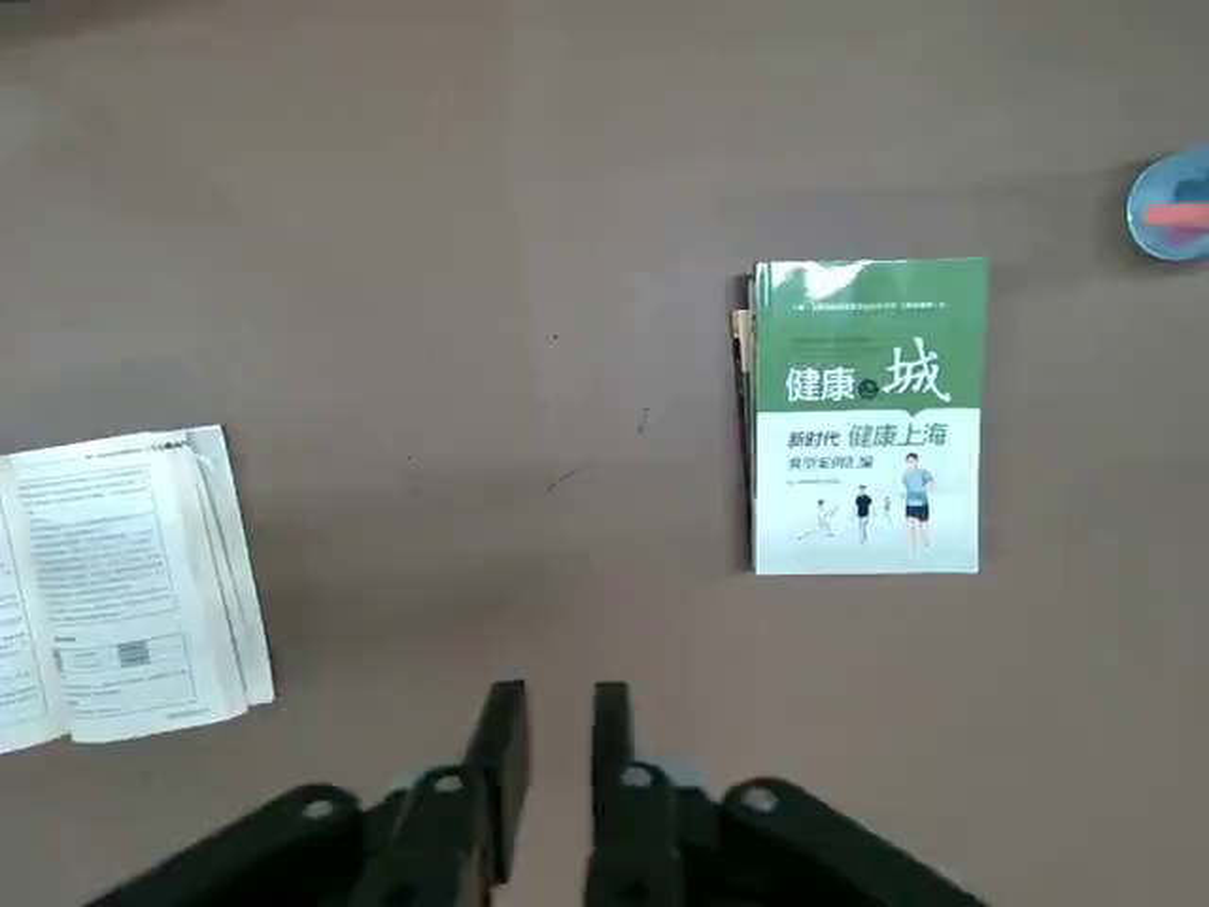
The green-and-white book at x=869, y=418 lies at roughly 55.7 centimetres from the camera.
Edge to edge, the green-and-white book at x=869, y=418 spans 17.6 centimetres.
